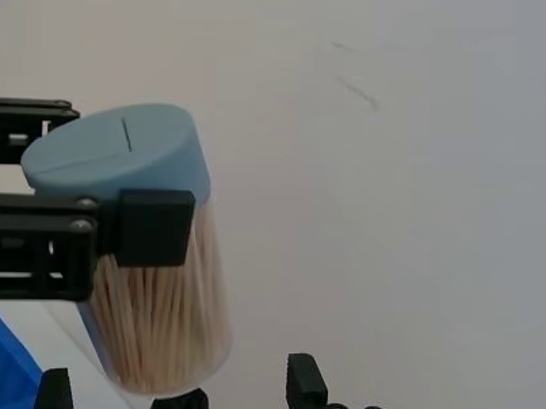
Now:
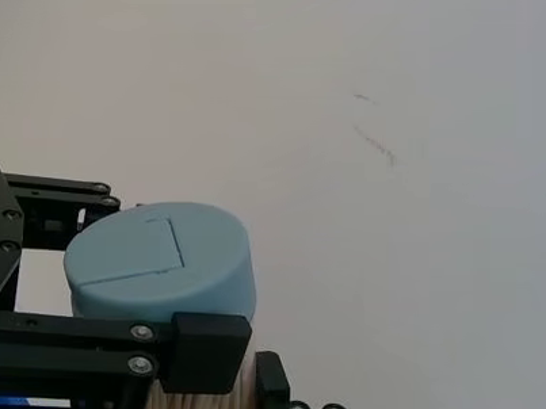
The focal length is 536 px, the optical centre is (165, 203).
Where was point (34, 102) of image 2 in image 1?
[28, 81]
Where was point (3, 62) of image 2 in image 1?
out of view
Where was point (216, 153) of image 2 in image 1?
[205, 115]
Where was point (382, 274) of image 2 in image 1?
[371, 218]
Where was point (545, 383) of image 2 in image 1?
[530, 309]
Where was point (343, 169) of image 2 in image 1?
[328, 119]
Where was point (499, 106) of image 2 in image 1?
[474, 42]
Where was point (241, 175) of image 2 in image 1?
[231, 134]
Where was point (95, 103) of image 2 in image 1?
[87, 77]
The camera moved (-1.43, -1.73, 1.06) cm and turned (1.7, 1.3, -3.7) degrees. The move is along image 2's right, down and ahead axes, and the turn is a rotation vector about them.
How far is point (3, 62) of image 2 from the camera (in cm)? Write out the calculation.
Match in image 1: out of view, so can't triangulate
Estimated depth ~ 63.8 cm
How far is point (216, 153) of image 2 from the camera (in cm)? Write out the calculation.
Match in image 1: (205, 115)
Lens distortion: small
Without the rotation = (205, 115) rotated by (-1.7, -1.3, 3.7) degrees = (198, 134)
Disparity in y = 134 - 153 = -19 px
Pixels from centre = 134 - 203 = -69 px
Depth = (focal length * move down - pixels from centre * move ahead) / disparity = (536 * (-1.73) - (-69) * 1.06) / (-19) = (-927.28 - (-73.14)) / (-19) = -854.14 / (-19) = 45.0 cm
